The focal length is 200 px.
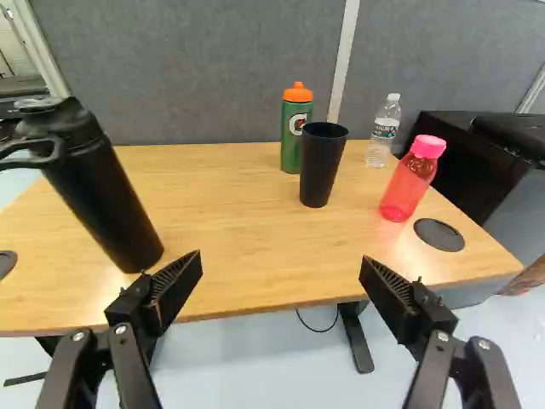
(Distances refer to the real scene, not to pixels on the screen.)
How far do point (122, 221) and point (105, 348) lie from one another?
21.3cm

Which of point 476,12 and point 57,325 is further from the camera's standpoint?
point 476,12

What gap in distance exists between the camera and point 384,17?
59.0 cm

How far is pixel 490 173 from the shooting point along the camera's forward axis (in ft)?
1.807

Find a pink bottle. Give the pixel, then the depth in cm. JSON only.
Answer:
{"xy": [411, 181], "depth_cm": 38.1}

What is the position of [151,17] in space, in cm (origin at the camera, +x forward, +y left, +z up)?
(52.6, 34.2, 52.2)

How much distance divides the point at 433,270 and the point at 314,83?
648 millimetres

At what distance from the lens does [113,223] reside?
261 millimetres

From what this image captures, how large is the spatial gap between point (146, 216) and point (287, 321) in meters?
0.828

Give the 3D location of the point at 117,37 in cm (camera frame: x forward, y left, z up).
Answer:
(54.1, 44.3, 48.1)

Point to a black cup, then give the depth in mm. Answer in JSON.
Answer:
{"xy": [322, 166], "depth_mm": 398}

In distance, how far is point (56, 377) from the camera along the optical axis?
0.080 metres

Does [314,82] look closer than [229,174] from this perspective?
No

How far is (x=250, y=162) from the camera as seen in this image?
2.094ft

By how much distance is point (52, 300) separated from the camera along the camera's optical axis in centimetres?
29.7

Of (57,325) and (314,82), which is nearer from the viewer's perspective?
(57,325)

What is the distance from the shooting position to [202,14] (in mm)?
539

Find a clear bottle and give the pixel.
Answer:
[384,131]

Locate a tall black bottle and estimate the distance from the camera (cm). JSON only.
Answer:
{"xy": [102, 197], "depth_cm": 23.5}

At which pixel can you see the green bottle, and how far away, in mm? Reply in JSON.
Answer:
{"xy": [291, 137], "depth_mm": 519}

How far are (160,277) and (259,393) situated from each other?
85.8 cm

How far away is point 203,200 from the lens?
19.15 inches
